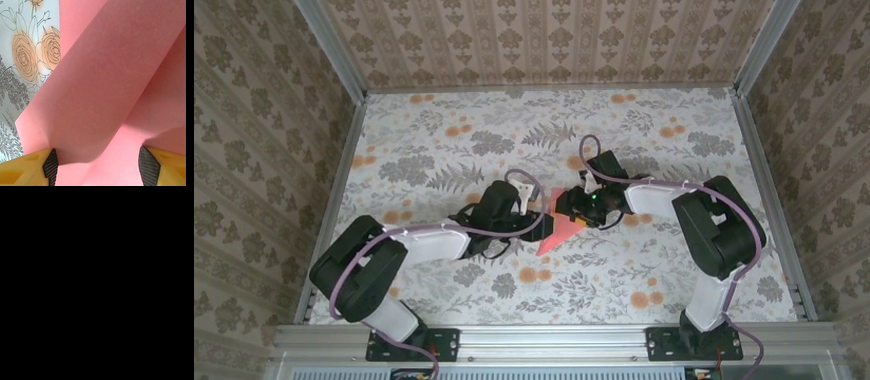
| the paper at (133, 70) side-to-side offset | right by 1.2 cm |
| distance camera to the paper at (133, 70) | 6.8 cm |
